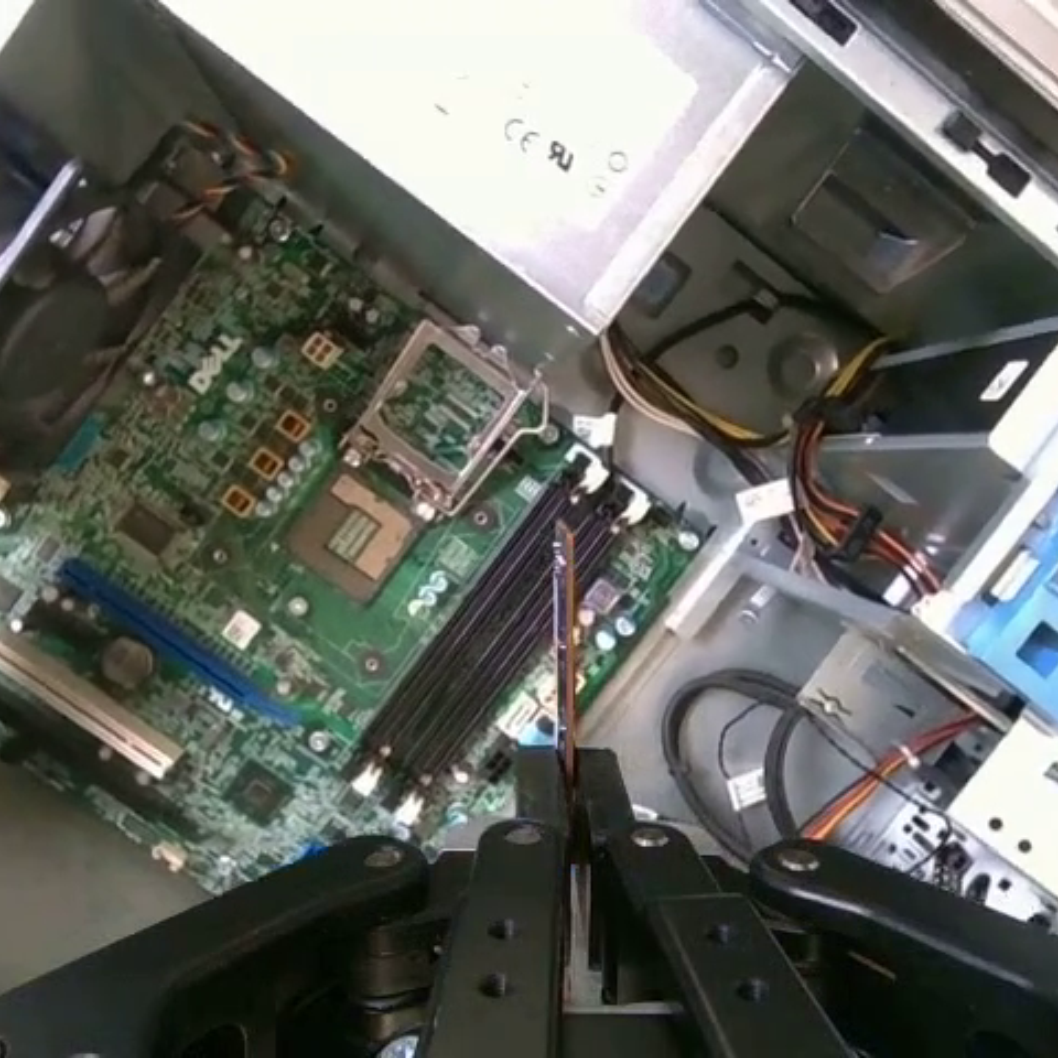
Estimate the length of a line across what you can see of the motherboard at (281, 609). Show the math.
Actual size ≈ 24.8 cm
Endpoints: (113, 824), (486, 349)
Size in the image = sqrt((486 - 113)^2 + (824 - 349)^2) = 604 px
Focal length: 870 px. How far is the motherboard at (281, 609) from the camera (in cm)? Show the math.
Distance = focal length * actual size / size in the image = 870 * 24.8 / 604 = 35.7 cm
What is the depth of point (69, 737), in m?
0.350
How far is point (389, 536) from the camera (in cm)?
35.1
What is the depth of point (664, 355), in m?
0.360
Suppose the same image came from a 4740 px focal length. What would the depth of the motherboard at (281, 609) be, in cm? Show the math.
Distance = focal length * actual size / size in the image = 4740 * 24.8 / 604 = 194.6 cm
